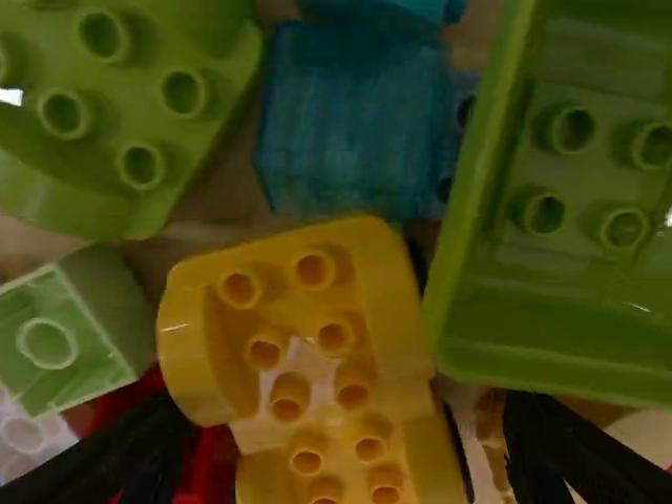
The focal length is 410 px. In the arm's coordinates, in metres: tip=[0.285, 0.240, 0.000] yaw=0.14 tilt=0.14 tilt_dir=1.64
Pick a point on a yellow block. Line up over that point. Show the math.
Yellow block: at (311, 345)
Spot straight below the gripper: (347, 404)
Error right in the image ≈ -0.007 m
Error up in the image ≈ 0.020 m
Image right, in the arm's axes = (cos(yaw), sin(yaw)) = (cos(0.14), sin(0.14)) = (0.990, 0.140)
Image up, in the arm's axes = (-sin(yaw), cos(yaw)) = (-0.140, 0.990)
Move = error right × image right + error up × image up = -0.007 × (0.990, 0.140) + 0.020 × (-0.140, 0.990) = (-0.010, 0.019) m
New position = tip + move = (0.285, 0.240) + (-0.010, 0.019) = (0.275, 0.259) m
Distance to move = √((-0.010)² + 0.019²) = 0.021 m
Lined up before the move (within 0.02 m)? 0.021 ≥ 0.02, so no
